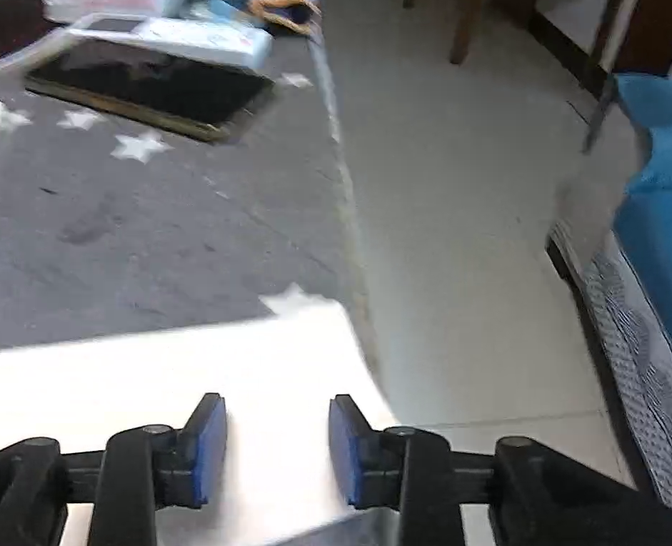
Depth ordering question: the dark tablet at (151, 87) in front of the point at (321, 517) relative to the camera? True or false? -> False
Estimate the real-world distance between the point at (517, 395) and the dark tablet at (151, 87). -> 94.7 centimeters
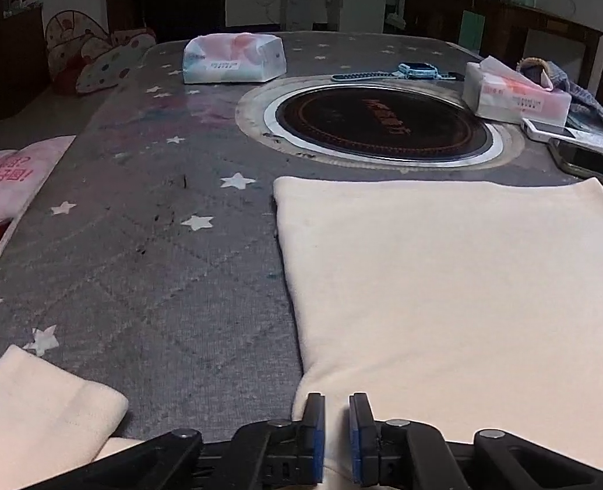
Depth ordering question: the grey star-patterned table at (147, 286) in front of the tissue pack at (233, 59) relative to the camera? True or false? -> True
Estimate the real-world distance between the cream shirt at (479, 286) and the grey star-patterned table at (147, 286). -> 18.5 centimeters
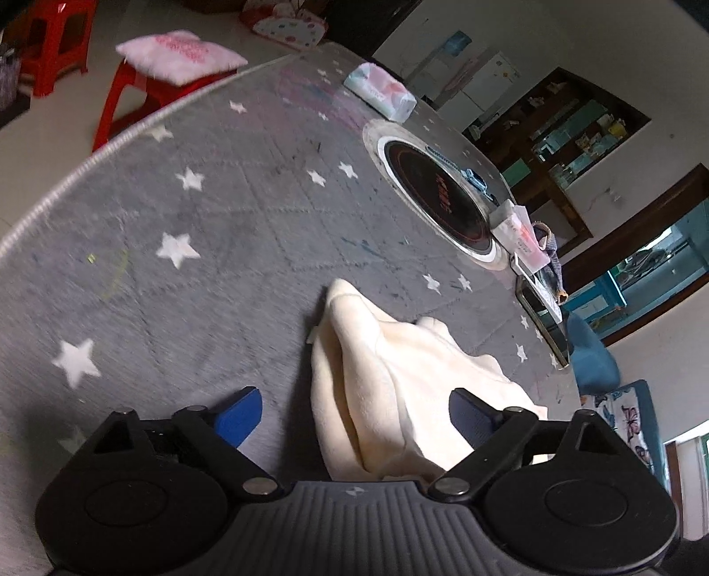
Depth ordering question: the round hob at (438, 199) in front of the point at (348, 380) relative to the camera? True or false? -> False
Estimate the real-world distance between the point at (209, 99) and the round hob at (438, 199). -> 35.0 centimeters
